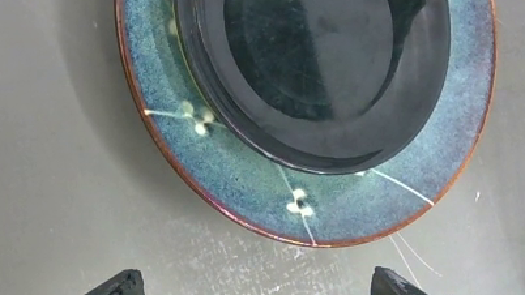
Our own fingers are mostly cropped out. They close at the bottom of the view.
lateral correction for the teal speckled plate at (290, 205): Right.
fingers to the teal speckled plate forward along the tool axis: 0.08 m.
